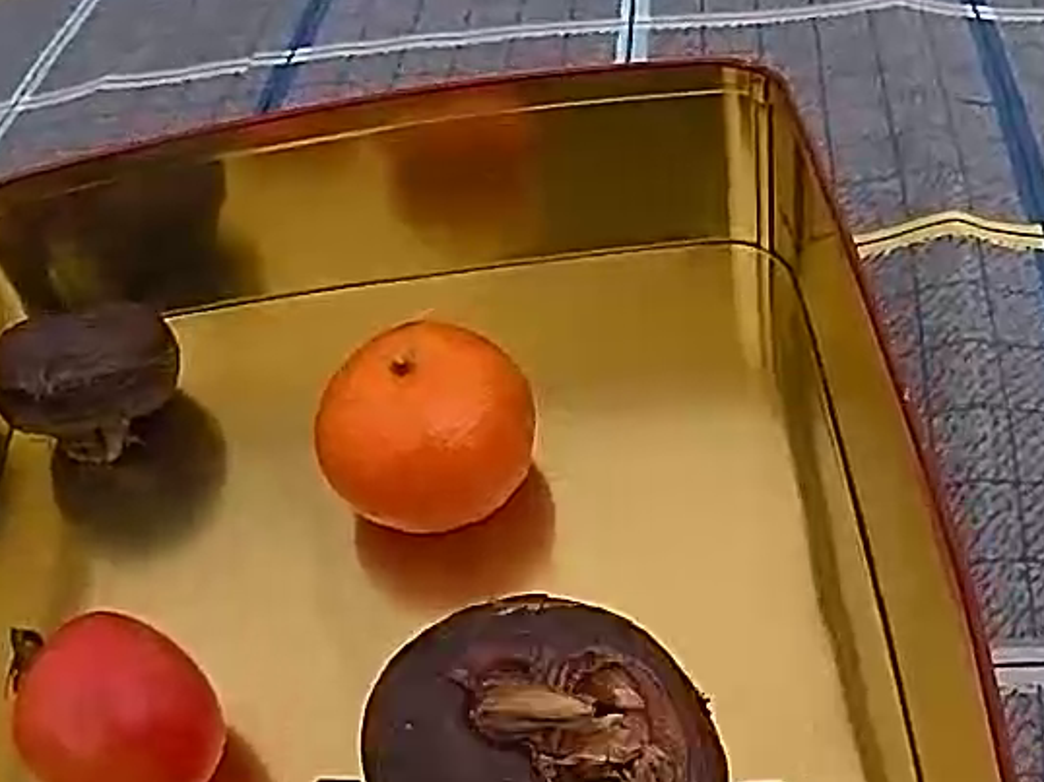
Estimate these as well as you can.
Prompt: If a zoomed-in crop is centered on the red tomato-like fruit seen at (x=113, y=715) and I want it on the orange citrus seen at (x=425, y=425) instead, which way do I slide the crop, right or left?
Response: right

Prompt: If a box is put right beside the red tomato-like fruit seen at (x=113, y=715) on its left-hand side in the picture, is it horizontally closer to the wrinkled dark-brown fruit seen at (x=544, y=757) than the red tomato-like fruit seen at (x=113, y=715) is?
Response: no

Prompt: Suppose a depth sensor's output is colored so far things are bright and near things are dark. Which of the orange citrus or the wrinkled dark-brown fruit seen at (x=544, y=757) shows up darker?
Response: the wrinkled dark-brown fruit

